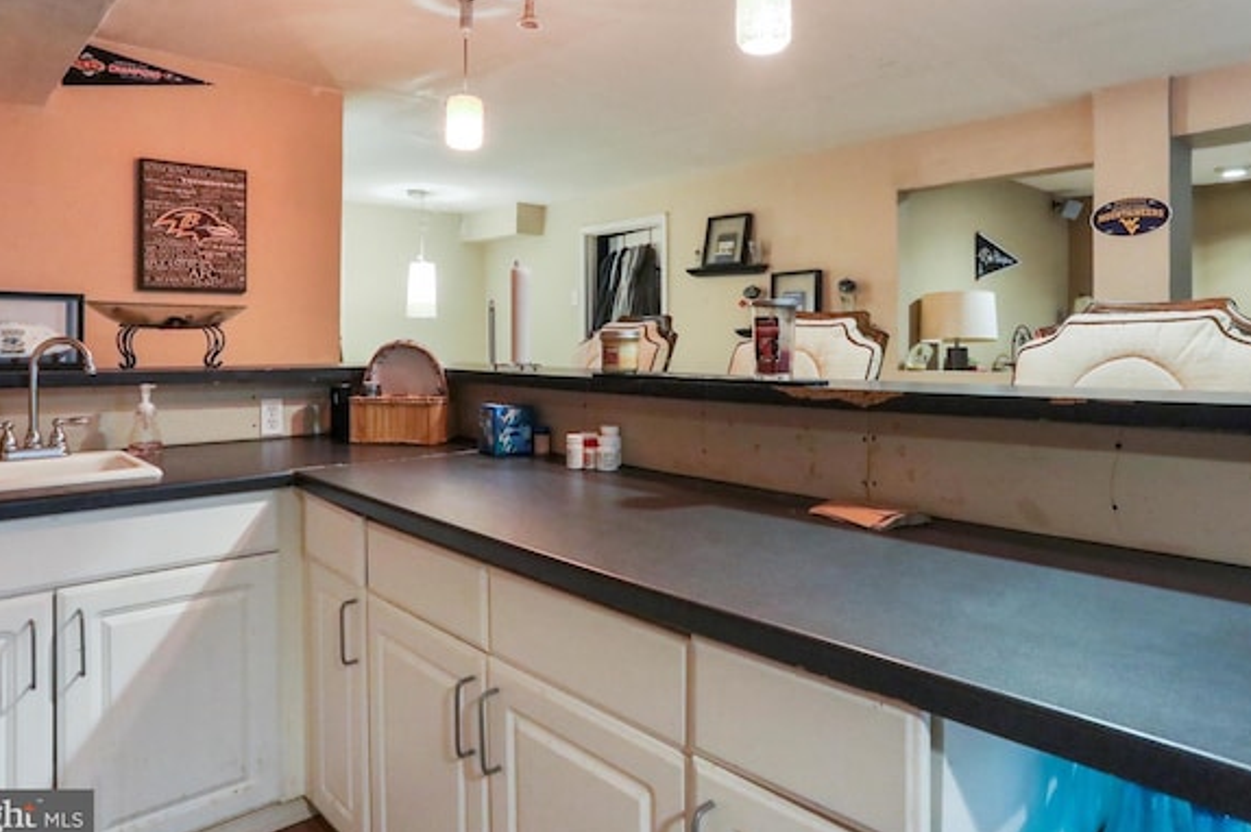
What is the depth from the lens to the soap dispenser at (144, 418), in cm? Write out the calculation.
Opposite edges: (154, 385), (140, 458)
True size across the view: about 19.2 cm
Size in the image = sqrt((154 - 140)^2 + (458 - 385)^2) = 74 px
Focal length: about 790 px
Distance = focal length * true size / size in the image = 790 * 19.2 / 74 = 205.0 cm
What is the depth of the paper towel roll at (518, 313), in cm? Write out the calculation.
Opposite edges: (519, 260), (519, 366)
True size across the view: about 29.6 cm
Size in the image = 366 - 260 = 106 px
Distance = focal length * true size / size in the image = 790 * 29.6 / 106 = 220.6 cm
